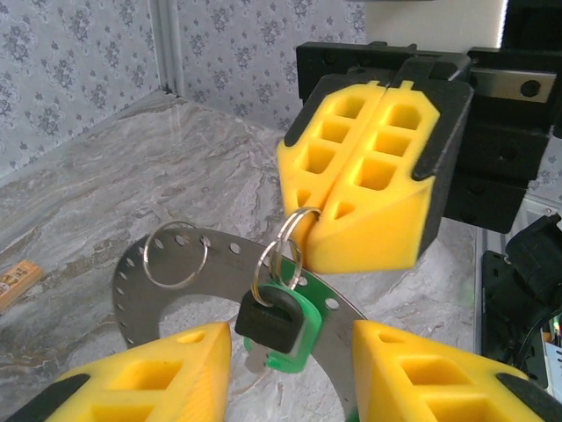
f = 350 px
Of point (464, 46) and point (368, 240), the more distant from the viewpoint is point (464, 46).
The camera sees point (278, 396) at a depth of 35.8 cm.
The straight-line distance between point (464, 46) and point (368, 240) is 8.9 cm.
